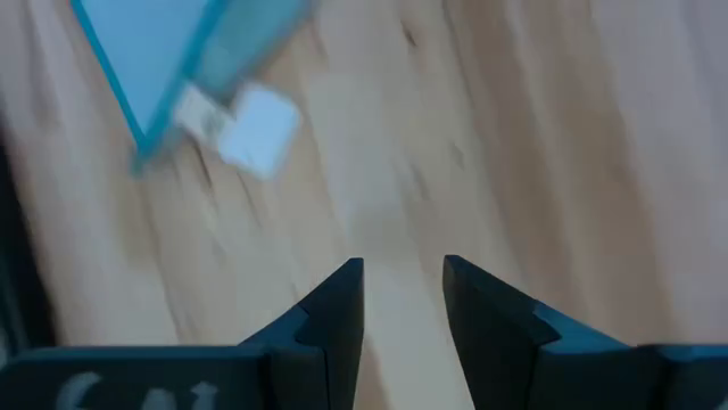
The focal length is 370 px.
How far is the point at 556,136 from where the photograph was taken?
0.694 feet

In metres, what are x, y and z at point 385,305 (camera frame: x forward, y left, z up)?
(0.229, -0.011, -0.060)

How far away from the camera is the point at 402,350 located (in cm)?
22.8

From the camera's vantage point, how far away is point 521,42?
0.21 metres

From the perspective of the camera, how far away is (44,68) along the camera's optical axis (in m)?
0.26

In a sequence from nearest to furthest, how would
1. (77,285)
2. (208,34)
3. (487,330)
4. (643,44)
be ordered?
(487,330) < (643,44) < (208,34) < (77,285)

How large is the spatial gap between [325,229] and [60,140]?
0.669 feet

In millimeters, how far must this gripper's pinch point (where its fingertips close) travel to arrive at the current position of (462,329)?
26

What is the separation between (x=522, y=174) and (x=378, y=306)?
0.386ft

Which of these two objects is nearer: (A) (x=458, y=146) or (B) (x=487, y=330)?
(B) (x=487, y=330)

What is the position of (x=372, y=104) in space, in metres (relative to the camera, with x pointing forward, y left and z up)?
(0.227, -0.003, 0.064)

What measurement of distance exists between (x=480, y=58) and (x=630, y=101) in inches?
3.42

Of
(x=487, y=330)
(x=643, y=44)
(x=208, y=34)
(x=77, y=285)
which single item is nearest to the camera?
(x=487, y=330)

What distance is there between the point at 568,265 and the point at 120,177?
29.7 centimetres

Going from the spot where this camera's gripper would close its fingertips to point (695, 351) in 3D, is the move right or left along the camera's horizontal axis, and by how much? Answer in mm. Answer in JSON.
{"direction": "right", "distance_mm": 21}

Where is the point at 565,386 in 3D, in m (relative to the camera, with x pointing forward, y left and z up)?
(0.050, -0.027, -0.024)

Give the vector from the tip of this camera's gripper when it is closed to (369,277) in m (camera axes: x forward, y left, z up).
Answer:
(0.121, 0.009, -0.024)

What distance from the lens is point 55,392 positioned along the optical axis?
0.120 ft

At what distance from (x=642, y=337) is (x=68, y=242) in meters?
0.38

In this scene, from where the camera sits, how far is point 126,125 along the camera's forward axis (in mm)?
252

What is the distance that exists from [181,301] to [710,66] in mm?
347

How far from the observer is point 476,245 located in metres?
0.22

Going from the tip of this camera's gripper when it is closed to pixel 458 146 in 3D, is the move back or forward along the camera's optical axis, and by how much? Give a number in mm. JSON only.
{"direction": "forward", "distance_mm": 110}

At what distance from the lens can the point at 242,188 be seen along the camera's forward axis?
9.47 inches

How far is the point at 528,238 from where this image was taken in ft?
0.71

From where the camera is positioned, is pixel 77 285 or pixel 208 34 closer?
pixel 208 34
